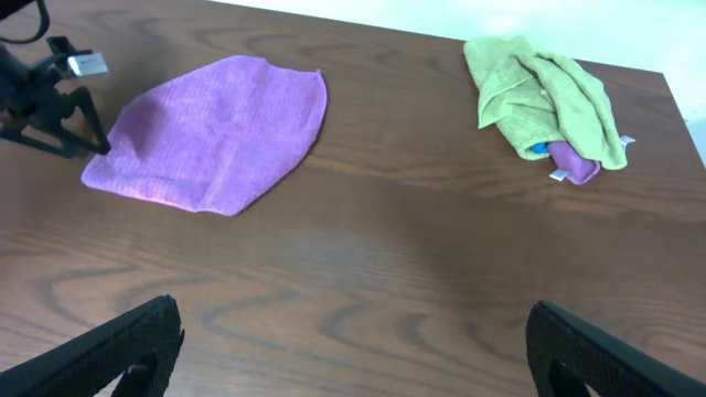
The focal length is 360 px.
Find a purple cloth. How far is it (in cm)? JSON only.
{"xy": [212, 136], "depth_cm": 52.8}
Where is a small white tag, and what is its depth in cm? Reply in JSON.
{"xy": [86, 65], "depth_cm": 43.2}
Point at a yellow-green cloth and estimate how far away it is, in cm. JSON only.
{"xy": [545, 103], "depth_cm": 52.7}
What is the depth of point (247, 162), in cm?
50.3
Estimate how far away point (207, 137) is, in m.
0.53
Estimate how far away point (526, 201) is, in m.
0.52
